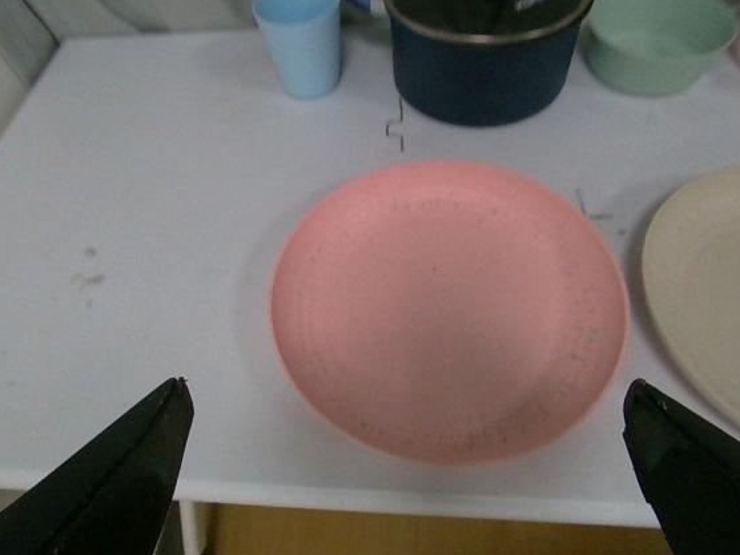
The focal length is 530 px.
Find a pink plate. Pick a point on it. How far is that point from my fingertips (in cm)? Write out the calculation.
Where the fingertips would meet: pixel (393, 383), depth ≈ 10.2 cm
Pink plate: pixel (447, 306), depth ≈ 36.7 cm
Ahead = object depth - fingertip depth = 36.7 - 10.2 = 26.5 cm
Right of the fingertips ≈ 6.1 cm
Down from the fingertips ≈ 0.3 cm
Straight-line distance = √(ahead² + right² + down²) = √(26.5² + 6.1² + 0.3²) = 27.2 cm
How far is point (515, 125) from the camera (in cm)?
47.0
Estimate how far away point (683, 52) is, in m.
0.485
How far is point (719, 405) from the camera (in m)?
0.293
